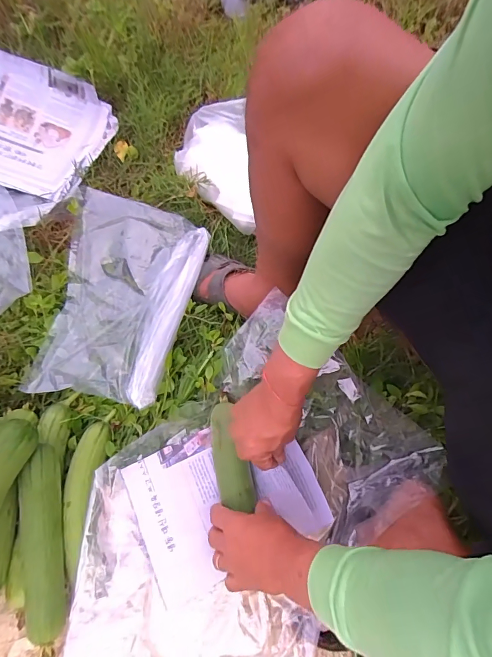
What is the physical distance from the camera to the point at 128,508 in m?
0.565

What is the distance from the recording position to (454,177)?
26.8cm

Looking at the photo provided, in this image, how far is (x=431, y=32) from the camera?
1004 mm

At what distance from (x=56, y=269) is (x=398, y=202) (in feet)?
2.168

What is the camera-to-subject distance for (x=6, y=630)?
0.521 metres

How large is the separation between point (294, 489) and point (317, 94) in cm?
49.4

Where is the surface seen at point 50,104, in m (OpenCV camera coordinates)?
(-0.460, -0.525, 0.857)

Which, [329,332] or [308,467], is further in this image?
[308,467]

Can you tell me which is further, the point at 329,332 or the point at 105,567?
the point at 105,567

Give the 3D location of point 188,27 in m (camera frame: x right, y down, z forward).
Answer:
(-0.145, -0.763, 0.926)

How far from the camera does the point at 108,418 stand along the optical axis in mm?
642

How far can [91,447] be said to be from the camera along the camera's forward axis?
0.591 metres

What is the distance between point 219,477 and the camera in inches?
21.74

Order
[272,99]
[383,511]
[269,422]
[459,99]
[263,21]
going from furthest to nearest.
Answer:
[263,21], [383,511], [269,422], [272,99], [459,99]

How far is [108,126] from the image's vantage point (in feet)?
2.862

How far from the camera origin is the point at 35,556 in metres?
0.494

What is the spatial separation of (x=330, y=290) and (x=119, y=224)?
0.486 m

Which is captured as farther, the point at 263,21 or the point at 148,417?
the point at 263,21

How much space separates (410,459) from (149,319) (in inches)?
18.19

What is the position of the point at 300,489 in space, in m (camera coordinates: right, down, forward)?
(0.078, 0.232, 0.549)

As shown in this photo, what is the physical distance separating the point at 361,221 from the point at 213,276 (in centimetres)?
42.9

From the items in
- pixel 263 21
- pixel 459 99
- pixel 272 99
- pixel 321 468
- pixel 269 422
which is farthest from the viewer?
pixel 263 21

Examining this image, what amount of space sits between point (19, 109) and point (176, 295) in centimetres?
64.5
